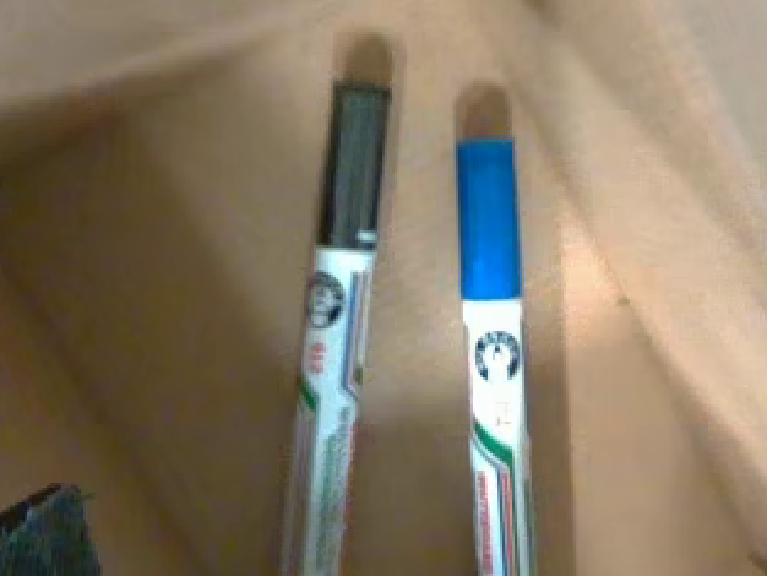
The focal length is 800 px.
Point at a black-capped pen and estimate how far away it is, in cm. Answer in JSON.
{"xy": [332, 373], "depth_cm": 19.1}
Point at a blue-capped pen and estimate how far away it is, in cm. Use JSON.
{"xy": [498, 413], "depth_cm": 19.5}
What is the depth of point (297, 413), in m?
0.197
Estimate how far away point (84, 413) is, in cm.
18.9
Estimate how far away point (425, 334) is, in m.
0.203
